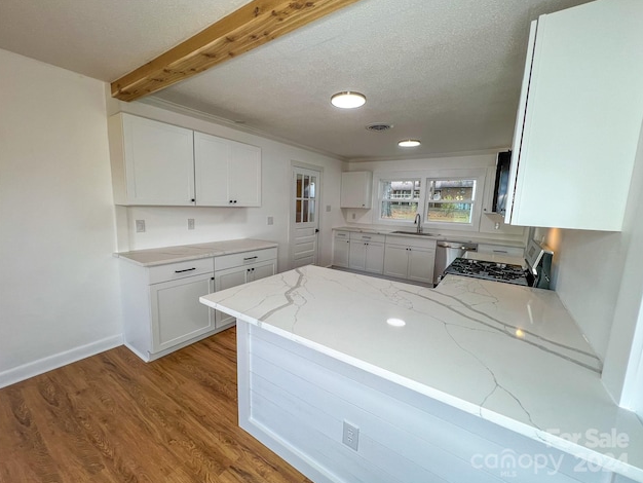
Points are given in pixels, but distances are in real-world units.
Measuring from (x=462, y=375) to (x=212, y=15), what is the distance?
199cm

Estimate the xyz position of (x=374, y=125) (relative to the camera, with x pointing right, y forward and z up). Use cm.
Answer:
(61, 317, 132)

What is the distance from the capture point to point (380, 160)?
5.36 m

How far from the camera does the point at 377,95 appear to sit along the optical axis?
7.60 feet

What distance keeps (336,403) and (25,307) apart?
2.46 m

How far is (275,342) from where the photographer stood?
1.46 meters

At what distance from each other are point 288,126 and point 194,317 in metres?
2.37

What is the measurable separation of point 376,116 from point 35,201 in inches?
117

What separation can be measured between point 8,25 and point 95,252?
1.57 meters

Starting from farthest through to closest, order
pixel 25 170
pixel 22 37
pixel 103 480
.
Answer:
pixel 25 170 → pixel 22 37 → pixel 103 480

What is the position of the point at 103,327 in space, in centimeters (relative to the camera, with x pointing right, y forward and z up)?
(-200, 255, -79)

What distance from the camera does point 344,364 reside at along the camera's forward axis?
1235mm

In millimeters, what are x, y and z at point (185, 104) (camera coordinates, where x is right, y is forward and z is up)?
(-1343, 2752, 1355)

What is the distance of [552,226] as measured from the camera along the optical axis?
1034 millimetres

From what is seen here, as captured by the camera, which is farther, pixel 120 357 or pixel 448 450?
pixel 120 357

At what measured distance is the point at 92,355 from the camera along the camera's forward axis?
246 centimetres

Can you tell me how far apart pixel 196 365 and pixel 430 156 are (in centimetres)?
461

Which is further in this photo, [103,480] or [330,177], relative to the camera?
[330,177]

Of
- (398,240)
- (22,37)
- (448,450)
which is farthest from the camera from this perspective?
(398,240)

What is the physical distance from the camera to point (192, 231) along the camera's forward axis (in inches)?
123

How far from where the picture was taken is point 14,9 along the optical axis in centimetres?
145

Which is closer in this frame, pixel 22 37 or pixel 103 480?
pixel 103 480

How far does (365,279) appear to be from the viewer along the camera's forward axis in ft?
6.26
